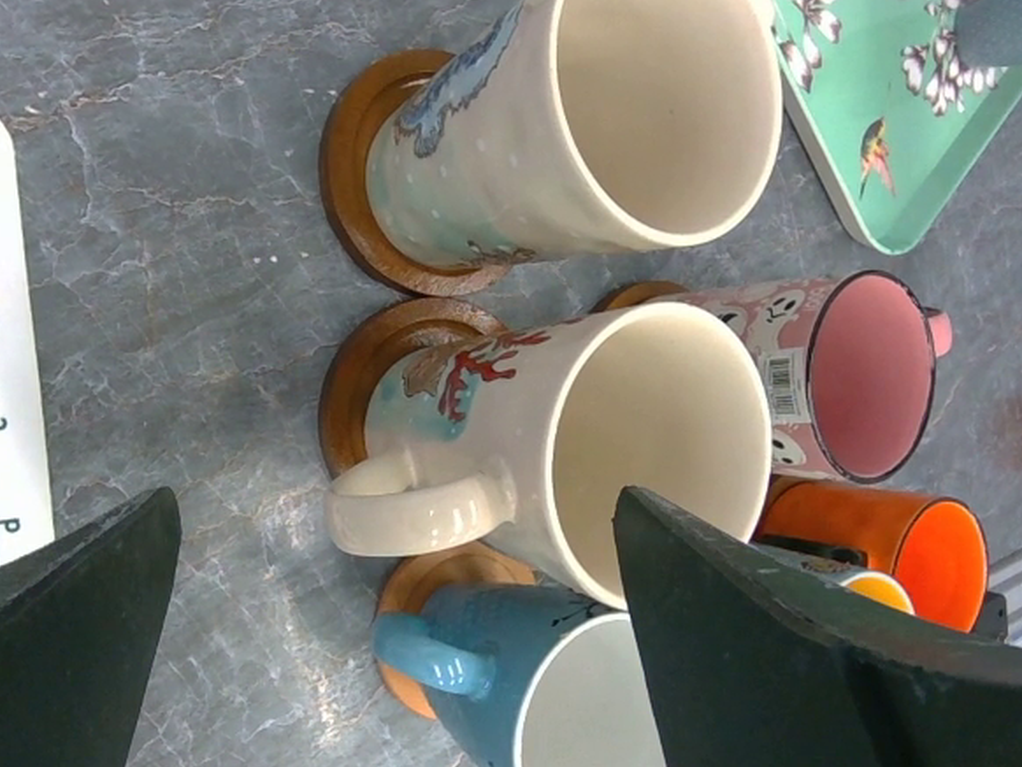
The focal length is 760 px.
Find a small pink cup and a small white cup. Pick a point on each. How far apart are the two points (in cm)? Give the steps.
Small pink cup: at (834, 334), depth ≈ 29.7 cm
Small white cup: at (525, 422), depth ≈ 21.3 cm
Difference in the image plane ≈ 13.9 cm
Depth difference = 29.7 − 21.3 = 8.4 cm
Straight-line distance = √(difference in the image plane² + depth difference²) = √(13.9² + 8.4²) = 16.2 cm
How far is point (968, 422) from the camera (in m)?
0.571
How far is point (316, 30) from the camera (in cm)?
32.1
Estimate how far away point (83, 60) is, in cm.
28.0
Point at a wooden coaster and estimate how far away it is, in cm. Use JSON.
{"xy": [395, 76], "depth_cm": 32.7}
